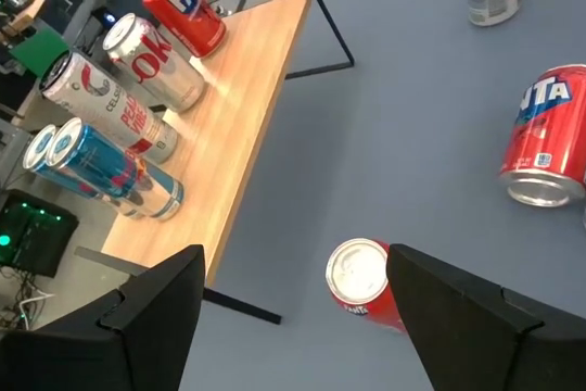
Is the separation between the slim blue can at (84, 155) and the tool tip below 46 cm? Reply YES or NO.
YES.
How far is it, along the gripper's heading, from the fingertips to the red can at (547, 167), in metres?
0.177 m.
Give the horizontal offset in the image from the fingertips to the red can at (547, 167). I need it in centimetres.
22.0 cm right.
